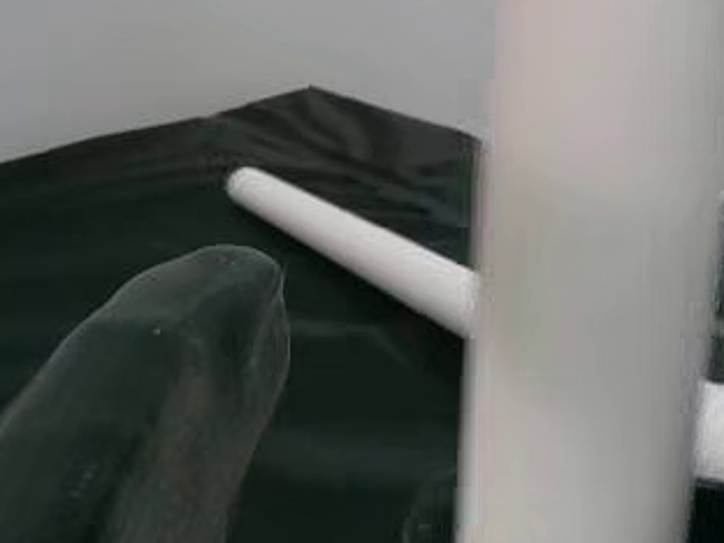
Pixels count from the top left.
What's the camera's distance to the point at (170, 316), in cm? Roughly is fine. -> 8 centimeters
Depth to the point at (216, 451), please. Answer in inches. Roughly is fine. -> 3 inches
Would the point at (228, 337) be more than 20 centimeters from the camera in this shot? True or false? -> false
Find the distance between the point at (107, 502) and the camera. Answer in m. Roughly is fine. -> 0.07 meters
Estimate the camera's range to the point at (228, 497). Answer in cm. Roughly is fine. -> 9 centimeters
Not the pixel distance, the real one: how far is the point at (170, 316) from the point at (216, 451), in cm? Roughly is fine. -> 1 centimeter
